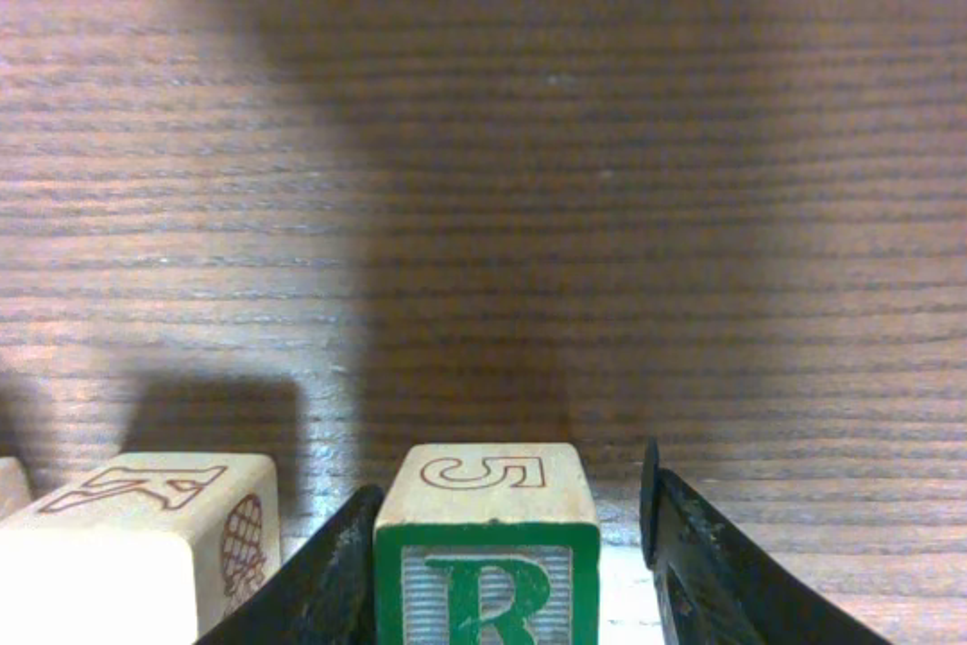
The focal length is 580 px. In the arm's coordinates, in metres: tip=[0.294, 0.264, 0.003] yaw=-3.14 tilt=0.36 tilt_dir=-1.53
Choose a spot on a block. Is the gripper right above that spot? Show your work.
Block: at (487, 536)
Spot straight below the gripper: (503, 533)
Gap right in the image ≈ -0.001 m
Gap up in the image ≈ 0.008 m
Image right, in the arm's axes = (cos(yaw), sin(yaw)) = (cos(-3.14), sin(-3.14)) = (-1.000, -0.002)
Image up, in the arm's axes = (-sin(yaw), cos(yaw)) = (0.002, -1.000)
Move = gap right × image right + gap up × image up = -0.001 × (-1.000, -0.002) + 0.008 × (0.002, -1.000) = (0.001, -0.008) m
New position = tip + move = (0.294, 0.264) + (0.001, -0.008) = (0.295, 0.256) m
Length of the move = √(0.001² + (-0.008)²) = 0.008 m
Lined up (within 0.02 m)? 0.008 < 0.02, so yes
